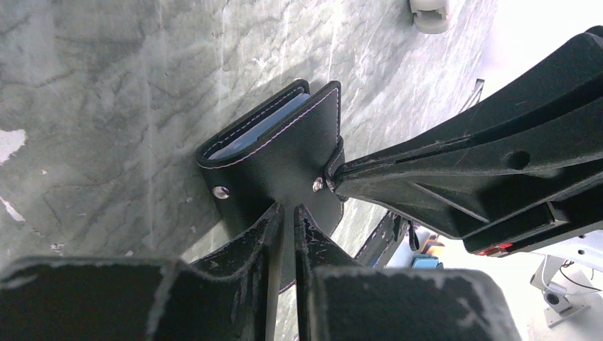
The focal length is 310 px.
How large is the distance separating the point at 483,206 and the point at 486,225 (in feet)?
0.03

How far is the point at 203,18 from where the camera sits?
103 millimetres

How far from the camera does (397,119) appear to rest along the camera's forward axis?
287 millimetres

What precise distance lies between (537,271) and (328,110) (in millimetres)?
881

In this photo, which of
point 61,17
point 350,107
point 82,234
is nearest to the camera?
point 61,17

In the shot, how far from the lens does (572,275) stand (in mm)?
741

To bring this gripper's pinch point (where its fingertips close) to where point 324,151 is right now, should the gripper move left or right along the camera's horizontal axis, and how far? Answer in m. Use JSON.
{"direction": "right", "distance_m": 0.019}

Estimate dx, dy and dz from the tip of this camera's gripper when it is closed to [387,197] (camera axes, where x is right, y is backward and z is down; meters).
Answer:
(0.053, -0.014, -0.004)

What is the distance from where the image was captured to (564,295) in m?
0.73

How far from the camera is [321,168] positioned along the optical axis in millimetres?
167

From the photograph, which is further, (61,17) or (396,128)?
(396,128)

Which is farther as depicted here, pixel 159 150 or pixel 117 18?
pixel 159 150

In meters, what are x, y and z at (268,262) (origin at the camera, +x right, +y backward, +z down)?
(-0.010, -0.094, 0.027)

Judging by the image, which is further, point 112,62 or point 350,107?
point 350,107

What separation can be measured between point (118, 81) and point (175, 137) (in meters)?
0.03

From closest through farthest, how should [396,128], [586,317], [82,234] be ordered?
1. [82,234]
2. [396,128]
3. [586,317]

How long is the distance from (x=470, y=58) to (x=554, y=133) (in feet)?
1.29

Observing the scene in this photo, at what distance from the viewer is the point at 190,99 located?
0.11 m

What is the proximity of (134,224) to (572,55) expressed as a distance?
0.18 m

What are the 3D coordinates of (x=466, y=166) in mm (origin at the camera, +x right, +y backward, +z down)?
(73, -134, -3)

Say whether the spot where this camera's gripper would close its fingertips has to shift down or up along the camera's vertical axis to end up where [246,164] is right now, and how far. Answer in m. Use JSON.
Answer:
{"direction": "up", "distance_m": 0.020}

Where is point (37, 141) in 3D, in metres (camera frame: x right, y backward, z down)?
(-0.068, -0.079, -0.008)

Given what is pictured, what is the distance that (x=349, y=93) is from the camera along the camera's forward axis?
19.8 cm

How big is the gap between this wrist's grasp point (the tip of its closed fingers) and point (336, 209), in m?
0.06

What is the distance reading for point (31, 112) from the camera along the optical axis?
76mm

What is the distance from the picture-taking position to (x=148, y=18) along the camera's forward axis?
0.09 metres

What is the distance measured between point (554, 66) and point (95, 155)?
176 mm
